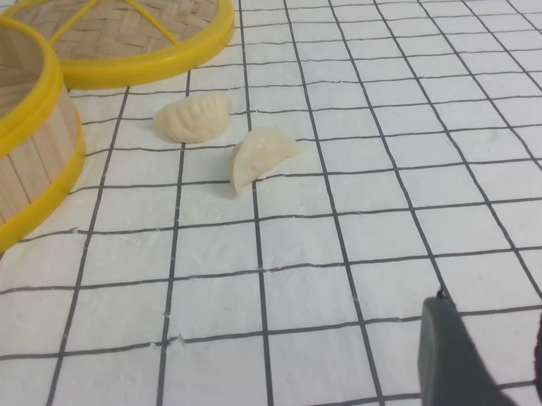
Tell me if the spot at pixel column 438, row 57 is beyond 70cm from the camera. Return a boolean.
False
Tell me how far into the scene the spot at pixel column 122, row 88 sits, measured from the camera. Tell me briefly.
Looking through the camera, the spot at pixel column 122, row 88 is about 43.0cm away.
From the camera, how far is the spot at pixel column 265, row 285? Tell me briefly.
From the lens, the spot at pixel column 265, row 285 is about 27.0cm away.
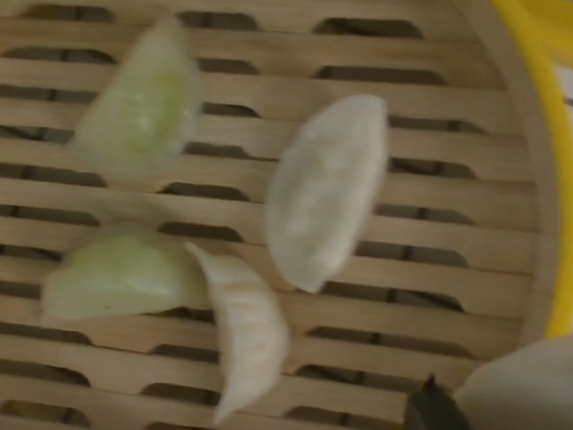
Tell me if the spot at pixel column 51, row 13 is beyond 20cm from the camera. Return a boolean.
True
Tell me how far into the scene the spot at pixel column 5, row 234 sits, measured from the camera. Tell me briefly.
Looking through the camera, the spot at pixel column 5, row 234 is about 26.6cm away.
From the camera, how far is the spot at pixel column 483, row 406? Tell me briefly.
From the lens, the spot at pixel column 483, row 406 is about 11.0cm away.
